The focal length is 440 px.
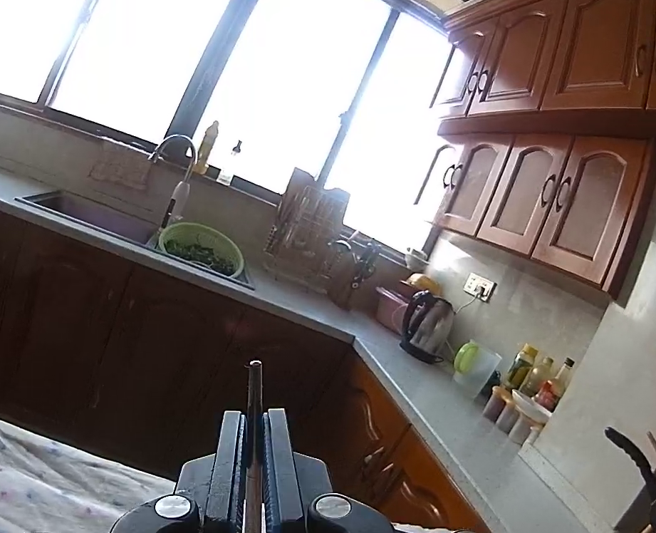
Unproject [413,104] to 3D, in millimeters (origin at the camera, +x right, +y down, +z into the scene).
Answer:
(450, -812, 2090)

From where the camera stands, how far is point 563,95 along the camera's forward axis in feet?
3.61

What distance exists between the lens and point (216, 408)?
4.359 ft

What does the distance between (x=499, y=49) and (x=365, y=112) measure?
753mm

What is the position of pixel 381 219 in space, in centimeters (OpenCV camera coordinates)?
(26.4, -22.9, 214.7)

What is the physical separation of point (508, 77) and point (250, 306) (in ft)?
3.97

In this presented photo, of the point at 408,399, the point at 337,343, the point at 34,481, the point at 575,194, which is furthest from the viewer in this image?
the point at 337,343

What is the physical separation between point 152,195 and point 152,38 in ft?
2.56

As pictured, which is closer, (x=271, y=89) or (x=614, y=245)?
(x=614, y=245)

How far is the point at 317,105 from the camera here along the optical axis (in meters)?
1.97

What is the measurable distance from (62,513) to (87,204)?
4.715 ft

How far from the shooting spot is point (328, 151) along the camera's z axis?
2019mm

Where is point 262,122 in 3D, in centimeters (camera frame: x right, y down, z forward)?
(-27.8, -65.5, 191.2)

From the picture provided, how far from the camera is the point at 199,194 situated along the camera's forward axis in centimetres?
168.3

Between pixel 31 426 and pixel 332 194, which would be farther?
pixel 332 194

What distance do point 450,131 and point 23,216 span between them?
1.68m

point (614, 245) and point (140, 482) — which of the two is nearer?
point (140, 482)

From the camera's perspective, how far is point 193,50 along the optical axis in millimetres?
1766

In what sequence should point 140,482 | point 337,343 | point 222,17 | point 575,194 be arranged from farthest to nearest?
point 222,17, point 337,343, point 575,194, point 140,482

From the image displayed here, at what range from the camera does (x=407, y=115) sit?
2.10 metres

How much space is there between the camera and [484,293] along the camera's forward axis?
5.729ft

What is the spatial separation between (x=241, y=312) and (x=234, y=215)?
58.8 centimetres

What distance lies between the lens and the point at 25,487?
31.4 cm
